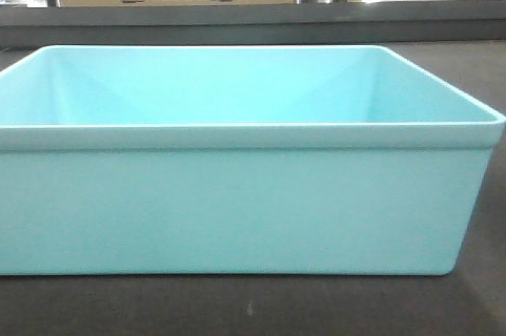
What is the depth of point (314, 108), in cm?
50.2
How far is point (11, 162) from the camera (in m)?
0.284
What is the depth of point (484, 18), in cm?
102.6
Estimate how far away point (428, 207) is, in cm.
29.4
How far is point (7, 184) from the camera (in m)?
0.291
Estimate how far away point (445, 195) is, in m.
0.291
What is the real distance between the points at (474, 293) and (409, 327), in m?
0.056
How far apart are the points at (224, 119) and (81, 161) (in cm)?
24.6
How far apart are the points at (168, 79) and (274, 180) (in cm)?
24.4
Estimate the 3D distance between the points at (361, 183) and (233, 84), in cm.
24.1
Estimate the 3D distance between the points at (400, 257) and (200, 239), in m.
0.120
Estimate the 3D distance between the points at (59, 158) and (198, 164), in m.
0.076
